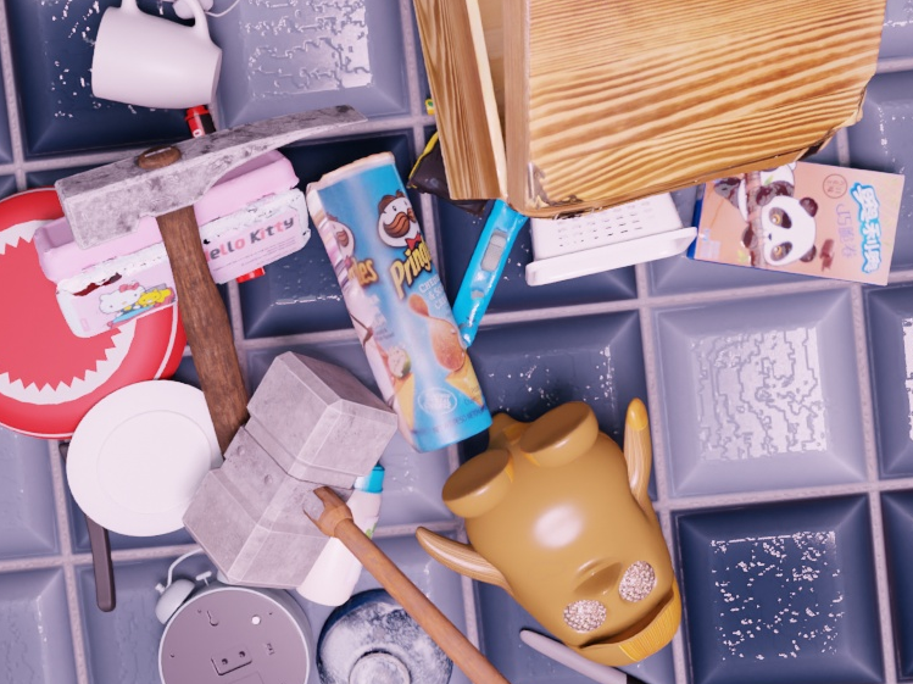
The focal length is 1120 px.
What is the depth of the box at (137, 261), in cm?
85.8
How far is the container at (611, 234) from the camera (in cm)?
86.8
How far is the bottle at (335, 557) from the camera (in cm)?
90.3
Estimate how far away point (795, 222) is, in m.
0.859
